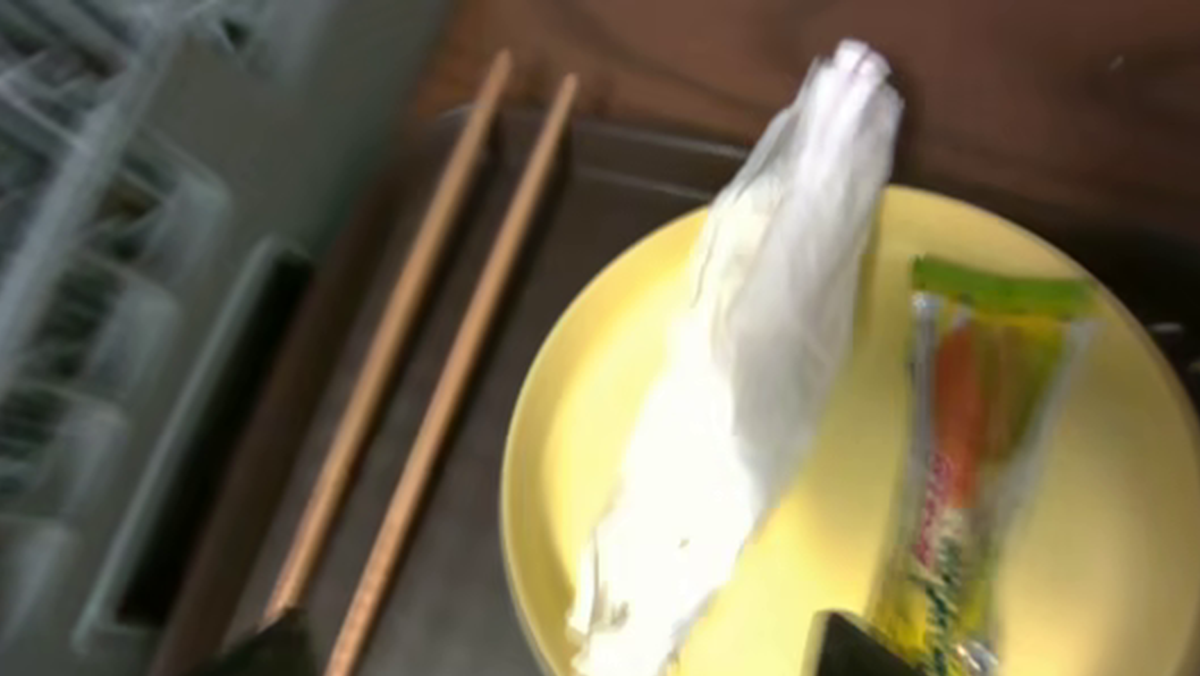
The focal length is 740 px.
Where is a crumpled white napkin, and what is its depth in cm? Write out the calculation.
Pixel: (747, 389)
Edge pixels: (672, 358), (821, 412)
Size in pixels = sqrt((821 - 672)**2 + (412 - 358)**2) = 158 px
True size ~ 4.8 cm
Depth = focal length * true size / size in pixels = 740 * 4.8 / 158 = 22.5 cm
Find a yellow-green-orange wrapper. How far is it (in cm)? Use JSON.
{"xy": [974, 500], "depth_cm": 19.8}
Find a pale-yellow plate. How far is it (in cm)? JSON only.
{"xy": [1108, 565], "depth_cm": 18.9}
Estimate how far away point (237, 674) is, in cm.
7.4
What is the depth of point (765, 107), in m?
0.257
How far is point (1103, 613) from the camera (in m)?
0.187
